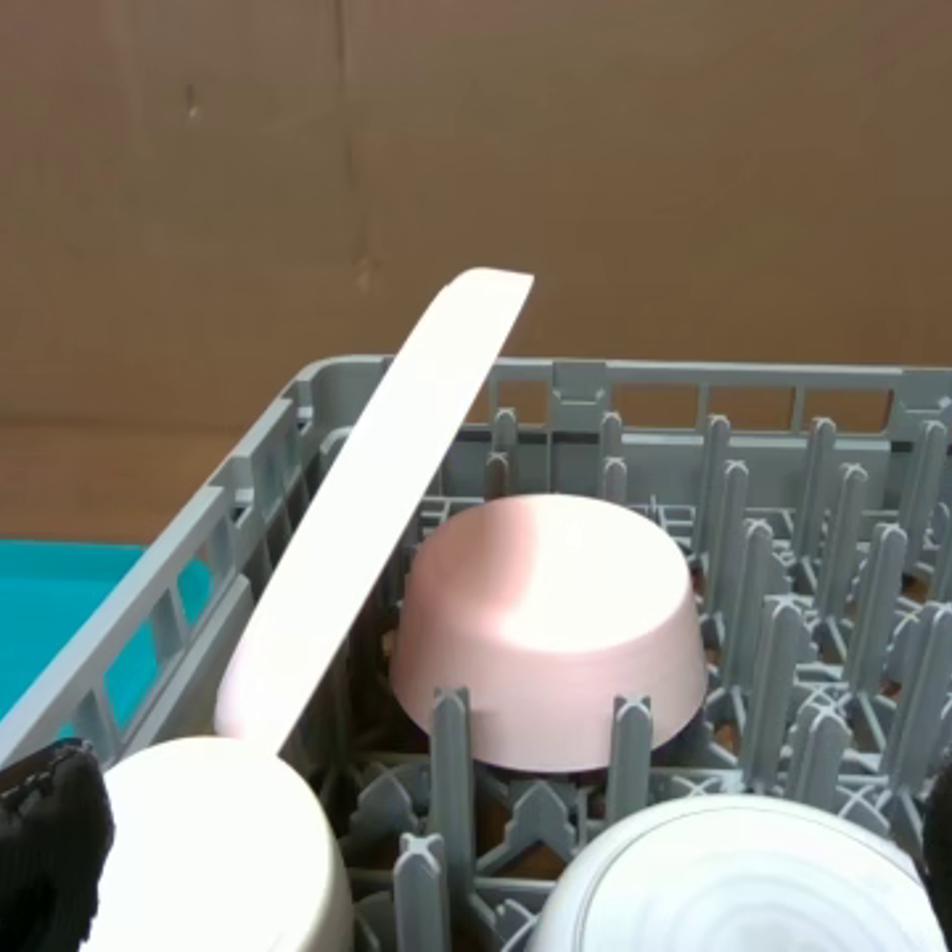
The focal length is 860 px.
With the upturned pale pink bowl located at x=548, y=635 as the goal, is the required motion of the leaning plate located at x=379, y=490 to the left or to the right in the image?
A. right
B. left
A
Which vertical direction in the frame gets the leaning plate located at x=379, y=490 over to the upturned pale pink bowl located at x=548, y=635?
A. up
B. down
B
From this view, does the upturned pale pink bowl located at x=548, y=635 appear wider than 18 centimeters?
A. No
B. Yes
A
